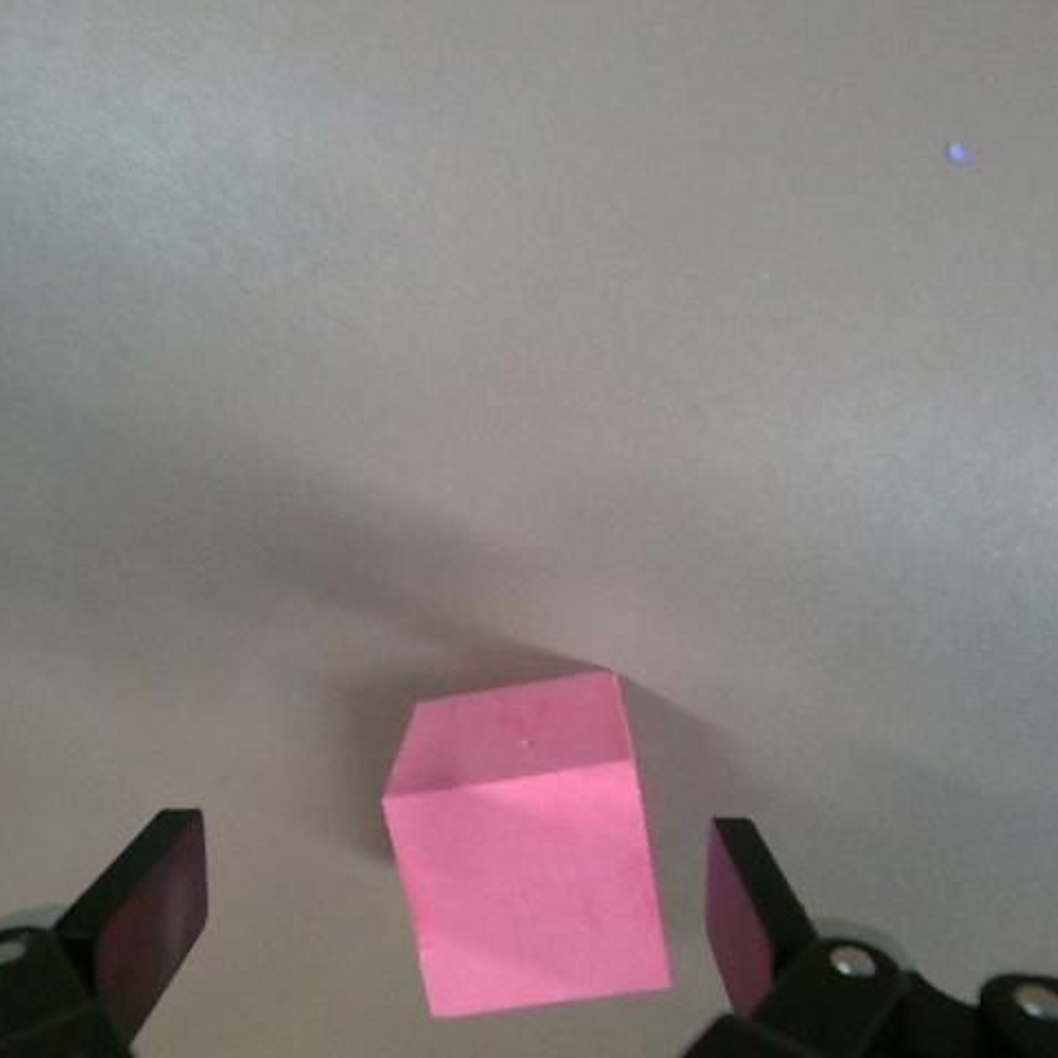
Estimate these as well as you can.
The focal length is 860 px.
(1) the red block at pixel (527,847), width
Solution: About 2.3in, judging by the image.
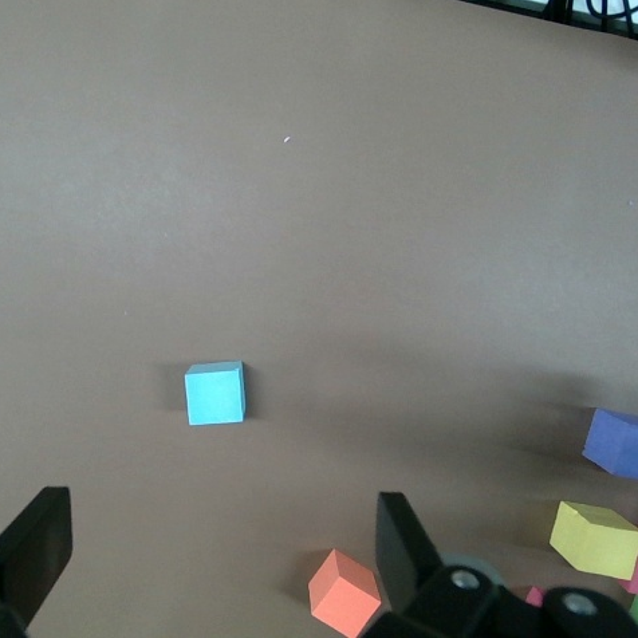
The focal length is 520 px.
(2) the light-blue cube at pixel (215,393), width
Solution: About 2.7in, judging by the image.
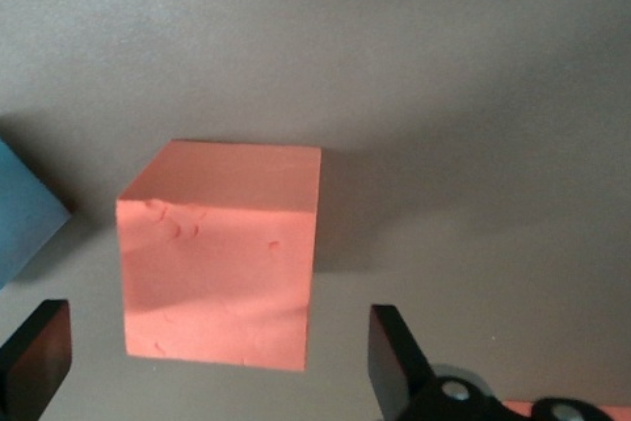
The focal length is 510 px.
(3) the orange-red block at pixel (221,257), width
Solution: About 2.4in, judging by the image.
